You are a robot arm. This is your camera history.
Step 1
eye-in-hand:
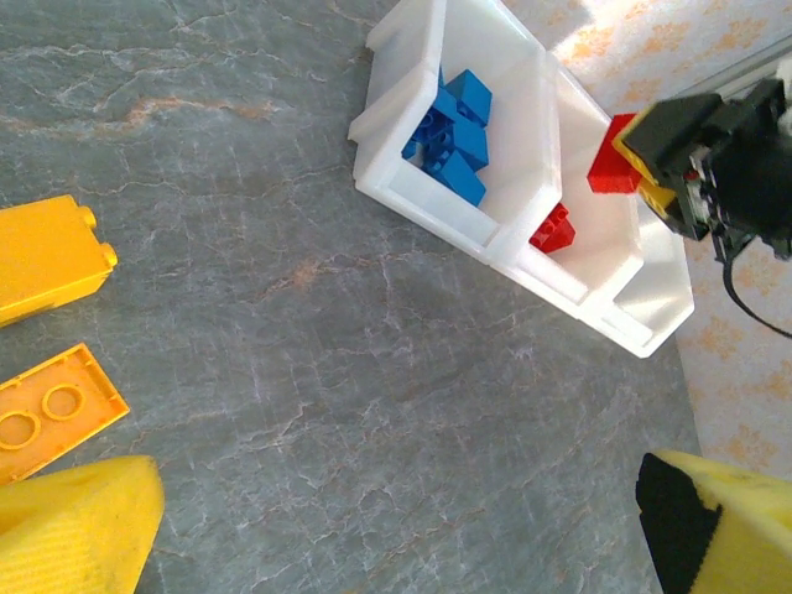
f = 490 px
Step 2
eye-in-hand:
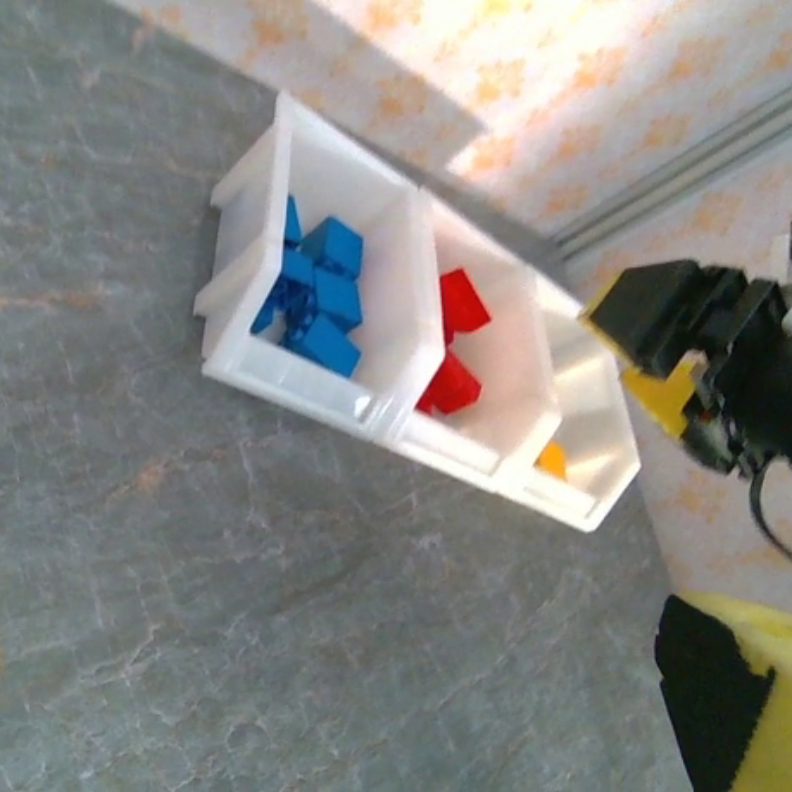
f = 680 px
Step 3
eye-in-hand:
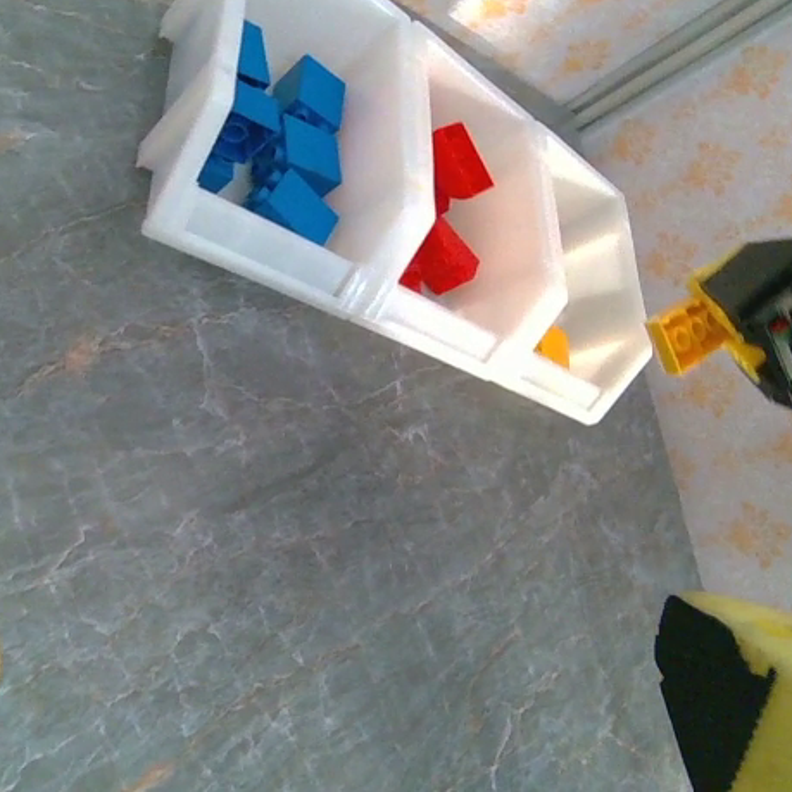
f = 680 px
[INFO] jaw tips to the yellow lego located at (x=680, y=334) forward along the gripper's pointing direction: 11.4 inches.
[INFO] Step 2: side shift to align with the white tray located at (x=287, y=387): 0.8 inches left.
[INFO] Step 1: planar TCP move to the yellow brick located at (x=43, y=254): 4.8 inches left and 0.5 inches up.
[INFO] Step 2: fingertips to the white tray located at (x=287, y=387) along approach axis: 10.5 inches.
